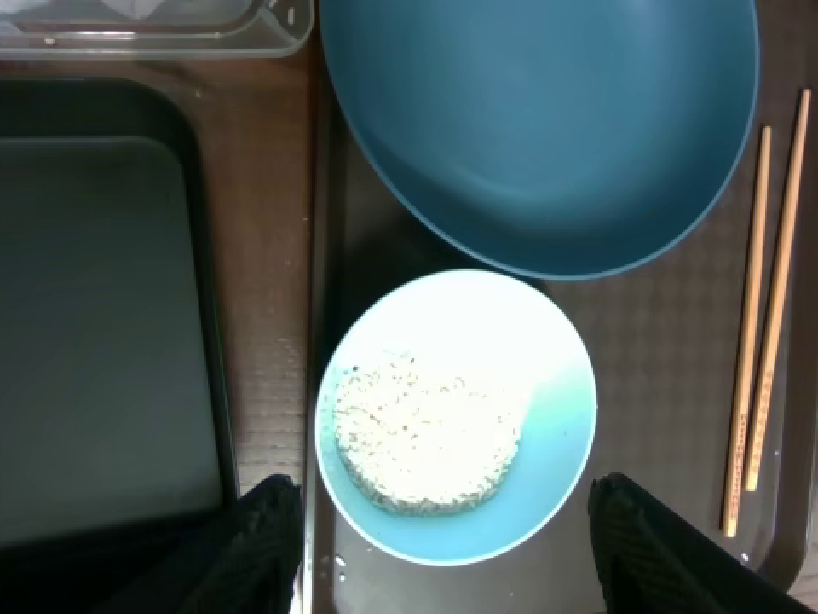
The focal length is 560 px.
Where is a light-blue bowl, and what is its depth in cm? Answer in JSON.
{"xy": [469, 318], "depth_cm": 25.7}
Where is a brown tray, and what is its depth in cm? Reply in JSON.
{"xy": [655, 316], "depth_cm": 30.4}
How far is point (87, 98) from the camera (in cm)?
21.4
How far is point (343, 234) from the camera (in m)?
0.25
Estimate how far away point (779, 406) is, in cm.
33.4
